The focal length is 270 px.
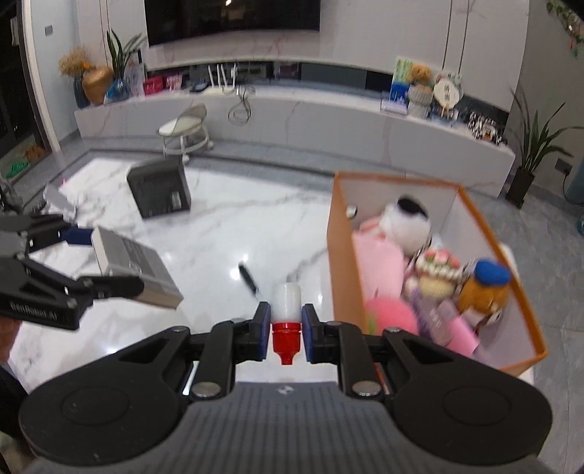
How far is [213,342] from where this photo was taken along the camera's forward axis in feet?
0.286

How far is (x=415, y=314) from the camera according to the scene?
9.94 inches

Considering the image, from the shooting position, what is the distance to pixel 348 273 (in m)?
0.282

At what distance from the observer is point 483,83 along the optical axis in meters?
1.052

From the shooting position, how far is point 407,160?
1.350 meters

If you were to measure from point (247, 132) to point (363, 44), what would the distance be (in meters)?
0.882

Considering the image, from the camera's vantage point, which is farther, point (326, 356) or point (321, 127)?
point (321, 127)

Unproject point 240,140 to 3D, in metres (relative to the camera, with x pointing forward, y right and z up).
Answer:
(1.598, -0.289, 0.649)

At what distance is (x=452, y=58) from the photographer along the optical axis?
1039 mm

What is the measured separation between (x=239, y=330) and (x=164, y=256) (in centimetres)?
35.8

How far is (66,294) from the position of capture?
129 millimetres

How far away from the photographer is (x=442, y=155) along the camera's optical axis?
1.246m

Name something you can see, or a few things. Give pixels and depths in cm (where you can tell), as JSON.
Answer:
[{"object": "case", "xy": [134, 269]}, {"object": "red cap", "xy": [286, 340], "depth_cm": 13.2}, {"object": "orange box", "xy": [341, 263]}, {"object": "black screwdriver", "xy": [248, 279], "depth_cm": 38.0}, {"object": "white chair", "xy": [184, 131], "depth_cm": 135.9}]

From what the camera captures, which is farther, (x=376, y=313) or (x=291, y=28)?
(x=291, y=28)

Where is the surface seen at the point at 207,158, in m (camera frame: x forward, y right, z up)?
(1.480, -0.461, 0.505)

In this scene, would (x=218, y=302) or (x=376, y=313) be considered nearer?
(x=376, y=313)

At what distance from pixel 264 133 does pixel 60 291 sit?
5.090ft

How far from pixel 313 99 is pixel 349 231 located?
130.1 centimetres
